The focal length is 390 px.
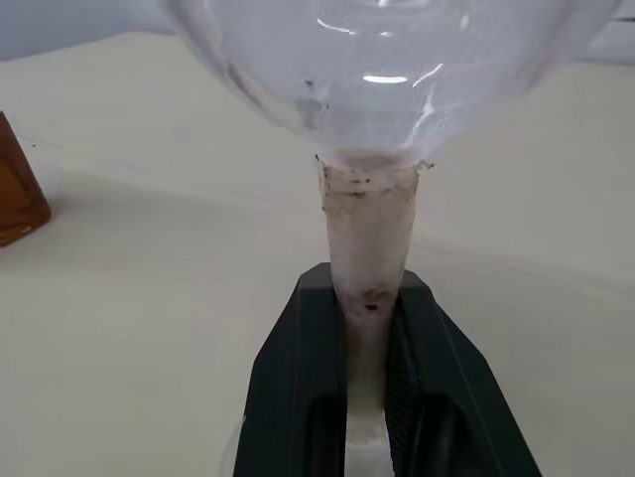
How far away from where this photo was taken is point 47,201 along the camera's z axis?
0.228 meters

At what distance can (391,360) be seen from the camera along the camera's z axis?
0.072 meters

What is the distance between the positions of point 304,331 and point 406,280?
0.083 ft

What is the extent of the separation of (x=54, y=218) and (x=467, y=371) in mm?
253

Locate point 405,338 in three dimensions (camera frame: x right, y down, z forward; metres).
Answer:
(0.016, 0.017, 0.067)

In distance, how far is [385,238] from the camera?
0.065m

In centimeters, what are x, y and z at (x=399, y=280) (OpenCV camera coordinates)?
(1.6, 0.8, 7.0)

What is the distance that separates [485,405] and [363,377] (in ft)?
0.076

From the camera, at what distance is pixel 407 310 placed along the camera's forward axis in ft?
0.233

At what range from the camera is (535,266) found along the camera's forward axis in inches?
7.09

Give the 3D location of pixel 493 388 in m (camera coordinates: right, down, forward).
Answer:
(0.029, 0.024, 0.061)

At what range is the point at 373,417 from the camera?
0.267 ft

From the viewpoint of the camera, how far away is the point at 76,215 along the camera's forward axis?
23.5cm

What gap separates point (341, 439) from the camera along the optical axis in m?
0.060

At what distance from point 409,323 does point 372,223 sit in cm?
2.0

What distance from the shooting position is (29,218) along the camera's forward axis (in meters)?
0.216

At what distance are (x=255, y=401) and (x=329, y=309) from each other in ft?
0.066
